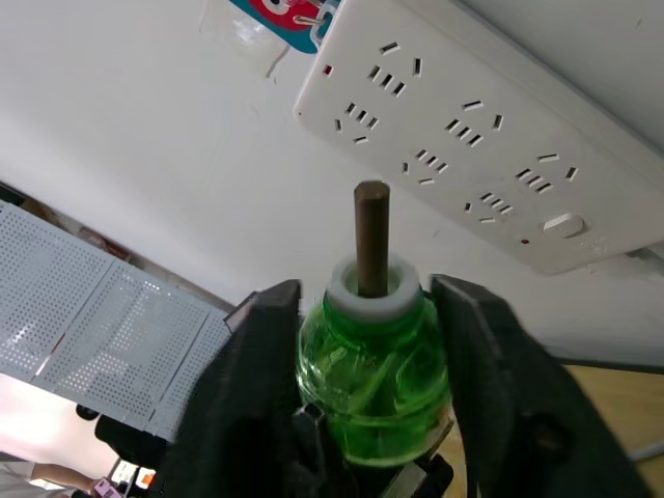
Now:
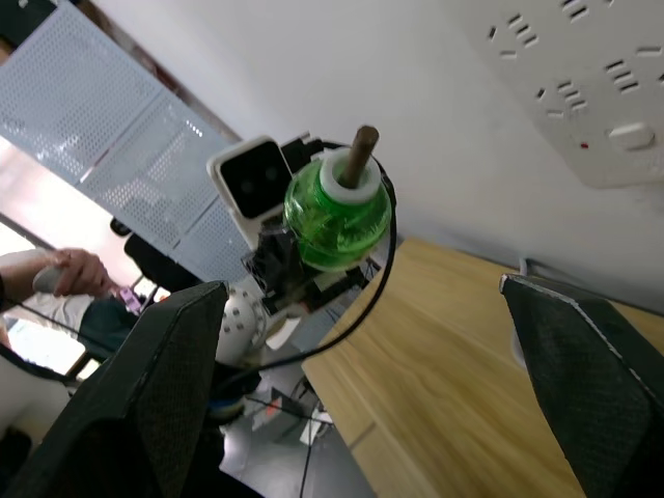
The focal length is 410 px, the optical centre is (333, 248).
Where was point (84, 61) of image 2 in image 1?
[31, 253]
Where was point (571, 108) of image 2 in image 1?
[499, 213]
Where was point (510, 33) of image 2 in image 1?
[422, 165]
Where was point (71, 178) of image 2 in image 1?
[25, 375]
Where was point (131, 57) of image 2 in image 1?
[79, 239]
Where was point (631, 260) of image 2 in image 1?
[610, 323]
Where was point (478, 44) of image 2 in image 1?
[396, 178]
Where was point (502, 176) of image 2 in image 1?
[459, 274]
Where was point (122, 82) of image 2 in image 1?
[72, 263]
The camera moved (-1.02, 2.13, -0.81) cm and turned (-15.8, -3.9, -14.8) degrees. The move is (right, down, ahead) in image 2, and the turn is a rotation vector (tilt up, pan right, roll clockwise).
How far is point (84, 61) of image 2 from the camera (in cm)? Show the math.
Same point in image 1: (31, 253)
Lens distortion: small
With the camera's turn undone = (31, 253) rotated by (15.8, 3.9, 14.8) degrees = (79, 65)
Parallax in x = 79 - 84 = -5 px, too small to triangulate
Depth: about 118.2 cm
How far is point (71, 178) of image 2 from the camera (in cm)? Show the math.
Same point in image 1: (25, 375)
Lens distortion: small
With the camera's turn undone = (25, 375) rotated by (15.8, 3.9, 14.8) degrees = (65, 183)
Parallax in x = 65 - 71 = -6 px, too small to triangulate
Depth: about 125.0 cm
